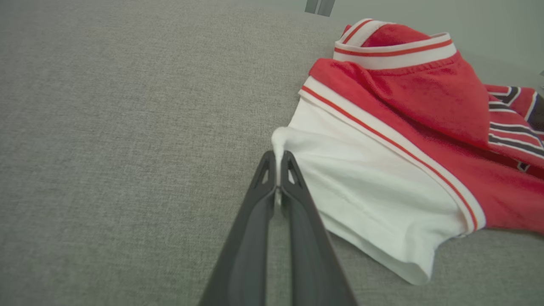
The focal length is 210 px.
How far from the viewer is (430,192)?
5.12 inches

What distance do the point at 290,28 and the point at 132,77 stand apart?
0.197 metres

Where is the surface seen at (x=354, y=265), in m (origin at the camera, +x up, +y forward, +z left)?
(-0.069, 0.118, -0.048)

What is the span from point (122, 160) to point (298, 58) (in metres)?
0.185

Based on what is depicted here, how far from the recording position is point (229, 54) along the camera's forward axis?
20.5cm

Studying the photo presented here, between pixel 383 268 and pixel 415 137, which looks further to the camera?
pixel 415 137

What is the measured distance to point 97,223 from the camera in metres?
0.106

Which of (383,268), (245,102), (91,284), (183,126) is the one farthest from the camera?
(245,102)

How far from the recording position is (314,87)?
7.02 inches

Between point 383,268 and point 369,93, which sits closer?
point 383,268

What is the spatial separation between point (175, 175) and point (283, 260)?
8.0 cm

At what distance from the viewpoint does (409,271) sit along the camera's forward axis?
116 mm

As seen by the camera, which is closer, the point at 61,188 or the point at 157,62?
the point at 61,188

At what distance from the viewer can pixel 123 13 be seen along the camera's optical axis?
0.231 meters

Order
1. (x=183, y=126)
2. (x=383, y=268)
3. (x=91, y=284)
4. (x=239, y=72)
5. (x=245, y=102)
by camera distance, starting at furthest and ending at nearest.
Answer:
(x=239, y=72), (x=245, y=102), (x=183, y=126), (x=383, y=268), (x=91, y=284)

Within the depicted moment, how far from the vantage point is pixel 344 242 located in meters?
0.125

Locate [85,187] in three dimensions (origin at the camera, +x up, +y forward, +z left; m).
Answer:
(-0.023, 0.114, 0.106)

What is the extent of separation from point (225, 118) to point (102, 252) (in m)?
0.106

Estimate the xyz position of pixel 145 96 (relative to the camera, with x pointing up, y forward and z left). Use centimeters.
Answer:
(3.8, 15.7, 9.6)

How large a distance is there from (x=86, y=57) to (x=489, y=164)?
0.340m

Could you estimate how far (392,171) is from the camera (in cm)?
13.7

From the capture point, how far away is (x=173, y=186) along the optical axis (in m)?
0.123

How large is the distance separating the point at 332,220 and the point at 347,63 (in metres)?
0.136
